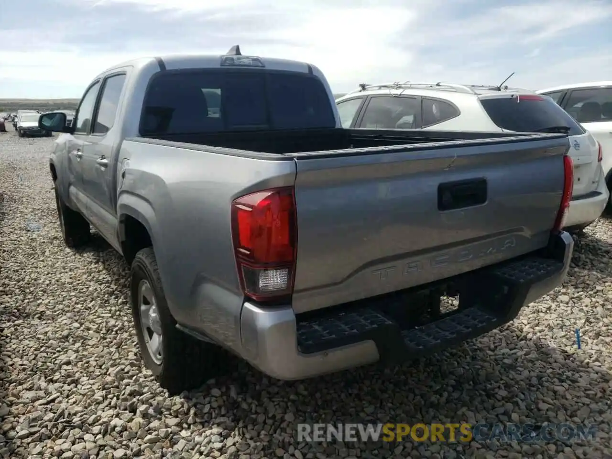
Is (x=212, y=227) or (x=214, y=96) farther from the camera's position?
(x=214, y=96)

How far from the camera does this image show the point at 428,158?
2287 mm

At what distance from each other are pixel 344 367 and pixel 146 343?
1595 millimetres

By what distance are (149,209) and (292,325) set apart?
1.24 metres

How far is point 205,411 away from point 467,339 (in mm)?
1481

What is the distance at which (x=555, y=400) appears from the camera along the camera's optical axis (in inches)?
119

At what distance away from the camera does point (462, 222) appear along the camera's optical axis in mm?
2467

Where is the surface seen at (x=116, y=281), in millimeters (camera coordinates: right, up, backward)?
(-1824, -505, -4961)

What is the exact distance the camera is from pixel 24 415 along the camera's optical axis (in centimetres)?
294

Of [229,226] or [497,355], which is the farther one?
[497,355]

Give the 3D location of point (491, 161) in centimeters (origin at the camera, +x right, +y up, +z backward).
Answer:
(91, 33, -254)

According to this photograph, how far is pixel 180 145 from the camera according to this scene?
2.65 meters

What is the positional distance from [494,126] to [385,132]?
1.83 metres

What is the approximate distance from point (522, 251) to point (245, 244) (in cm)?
168

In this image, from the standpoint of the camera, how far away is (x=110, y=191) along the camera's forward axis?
3.72m

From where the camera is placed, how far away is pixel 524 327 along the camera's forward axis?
396cm

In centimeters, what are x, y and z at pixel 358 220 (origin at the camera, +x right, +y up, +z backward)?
(22, 4, -213)

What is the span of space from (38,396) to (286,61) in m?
3.02

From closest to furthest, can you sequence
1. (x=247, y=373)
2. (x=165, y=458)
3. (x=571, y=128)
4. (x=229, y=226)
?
1. (x=229, y=226)
2. (x=165, y=458)
3. (x=247, y=373)
4. (x=571, y=128)

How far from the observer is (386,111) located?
6375 mm

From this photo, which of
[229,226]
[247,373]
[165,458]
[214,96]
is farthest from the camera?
[214,96]

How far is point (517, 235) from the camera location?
2.78 meters

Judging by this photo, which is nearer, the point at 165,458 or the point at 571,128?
the point at 165,458
